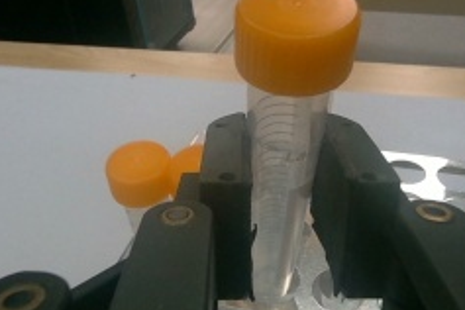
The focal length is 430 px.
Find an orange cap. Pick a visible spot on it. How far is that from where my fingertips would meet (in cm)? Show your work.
Where the fingertips would meet: at (284, 179), depth ≈ 11.2 cm
Orange cap: at (299, 14), depth ≈ 6.0 cm
Ahead = object depth - fingertip depth = 6.0 - 11.2 = -5.2 cm
Right of the fingertips ≈ -0.2 cm
Down from the fingertips ≈ -2.6 cm
Distance = sqrt(ahead^2 + right^2 + down^2) = sqrt((-5.2)^2 + (-0.2)^2 + (-2.6)^2) = 5.8 cm
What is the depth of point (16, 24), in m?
1.394
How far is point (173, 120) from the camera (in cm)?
38.1
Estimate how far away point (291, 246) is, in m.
0.105
